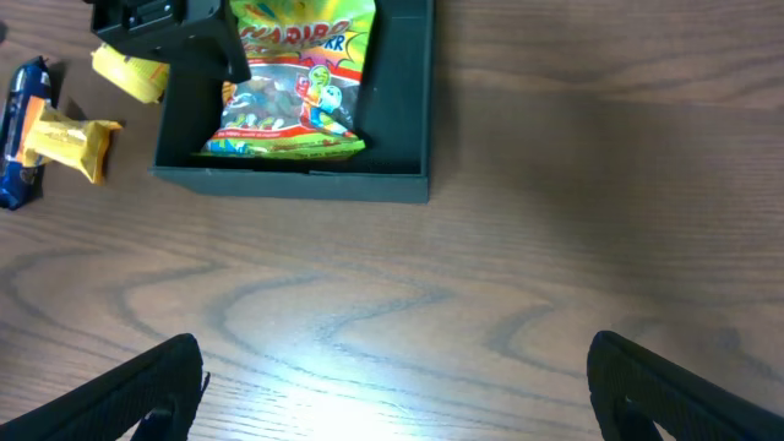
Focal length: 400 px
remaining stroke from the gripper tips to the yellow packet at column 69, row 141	0.269 meters
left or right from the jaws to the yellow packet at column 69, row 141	Left
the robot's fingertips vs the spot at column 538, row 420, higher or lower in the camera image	Higher
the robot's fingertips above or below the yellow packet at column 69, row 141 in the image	Below
